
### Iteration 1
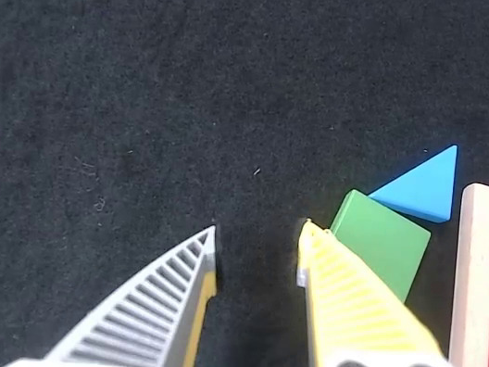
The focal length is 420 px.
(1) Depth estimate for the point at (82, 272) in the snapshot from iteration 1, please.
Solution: 153 millimeters.
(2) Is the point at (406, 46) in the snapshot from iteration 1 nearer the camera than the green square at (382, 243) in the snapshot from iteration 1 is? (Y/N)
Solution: N.

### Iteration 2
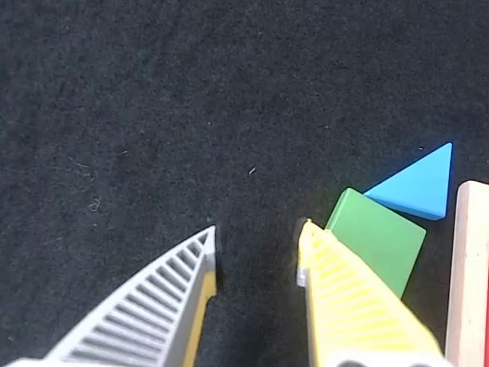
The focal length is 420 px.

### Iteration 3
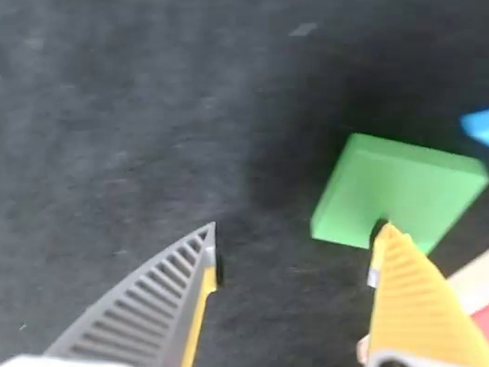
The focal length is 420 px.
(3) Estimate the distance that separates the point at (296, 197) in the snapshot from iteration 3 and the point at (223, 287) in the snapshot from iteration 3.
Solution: 52 millimeters.

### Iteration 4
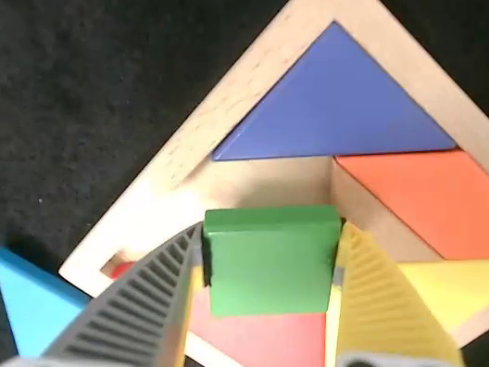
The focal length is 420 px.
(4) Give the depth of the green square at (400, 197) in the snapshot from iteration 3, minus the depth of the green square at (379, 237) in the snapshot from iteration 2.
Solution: -49 millimeters.

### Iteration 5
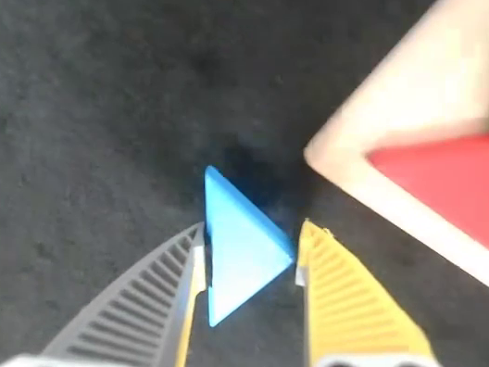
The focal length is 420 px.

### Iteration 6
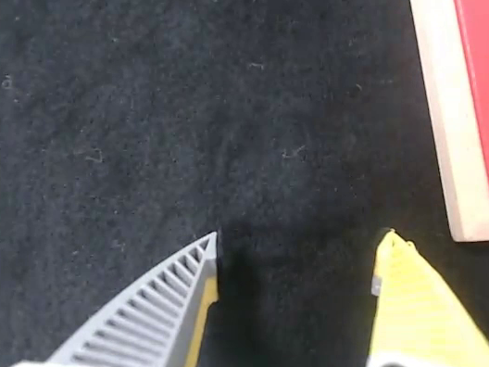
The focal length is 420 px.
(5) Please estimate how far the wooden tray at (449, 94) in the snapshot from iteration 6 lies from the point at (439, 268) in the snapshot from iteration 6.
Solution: 54 millimeters.
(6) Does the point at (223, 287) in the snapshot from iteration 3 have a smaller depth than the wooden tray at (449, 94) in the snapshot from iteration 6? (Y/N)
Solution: N.
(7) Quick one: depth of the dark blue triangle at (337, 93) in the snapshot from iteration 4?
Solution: 106 millimeters.
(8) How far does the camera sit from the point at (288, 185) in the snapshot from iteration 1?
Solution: 173 millimeters.
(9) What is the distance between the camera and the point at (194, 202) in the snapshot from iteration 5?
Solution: 125 millimeters.
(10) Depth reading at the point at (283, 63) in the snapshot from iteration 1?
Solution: 189 millimeters.
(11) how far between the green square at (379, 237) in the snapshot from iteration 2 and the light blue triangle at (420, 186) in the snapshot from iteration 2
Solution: 31 millimeters.
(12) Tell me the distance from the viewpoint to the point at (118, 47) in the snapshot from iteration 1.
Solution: 182 millimeters.
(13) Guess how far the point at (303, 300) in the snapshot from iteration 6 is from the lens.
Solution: 134 millimeters.
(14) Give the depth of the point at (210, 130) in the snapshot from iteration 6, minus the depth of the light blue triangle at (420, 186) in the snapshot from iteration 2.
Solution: -31 millimeters.
